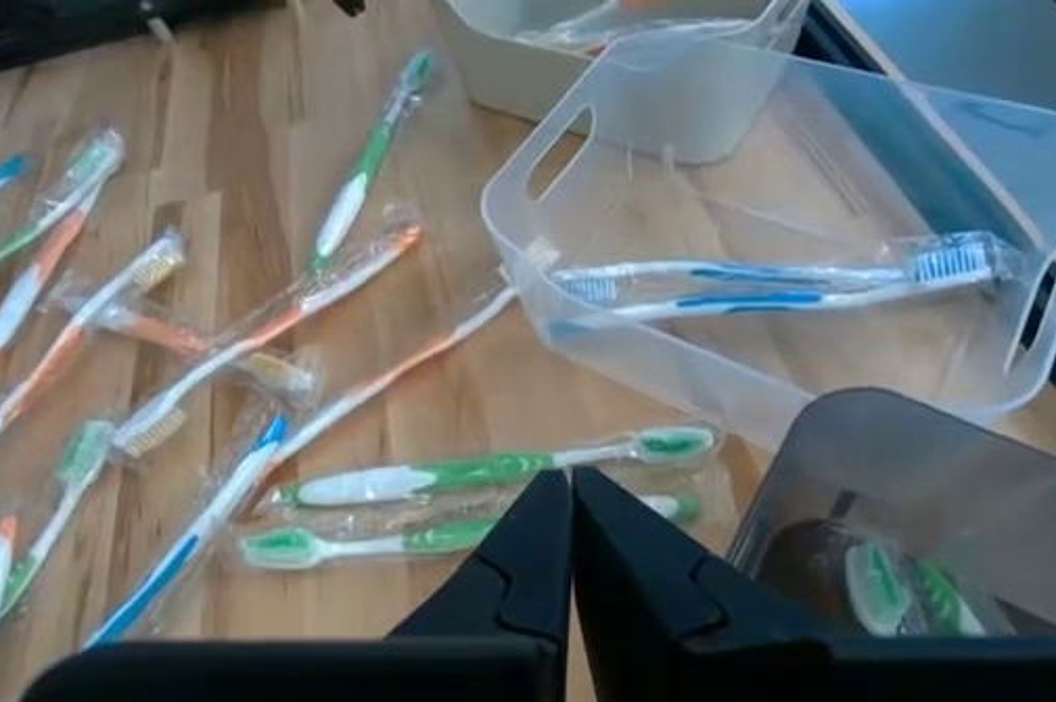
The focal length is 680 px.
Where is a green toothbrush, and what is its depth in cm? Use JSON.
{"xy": [412, 76], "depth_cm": 45.0}
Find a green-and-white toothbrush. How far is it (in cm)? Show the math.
Position in the image: (674, 441)
Opposite edges: (272, 499), (713, 438)
Size in the image = sqrt((713 - 272)^2 + (499 - 438)^2) = 445 px
Actual size ≈ 18.9 cm
Depth = focal length * actual size / size in the image = 680 * 18.9 / 445 = 28.9 cm
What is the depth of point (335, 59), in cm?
47.9
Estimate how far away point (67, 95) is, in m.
0.508
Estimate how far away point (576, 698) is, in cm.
23.7
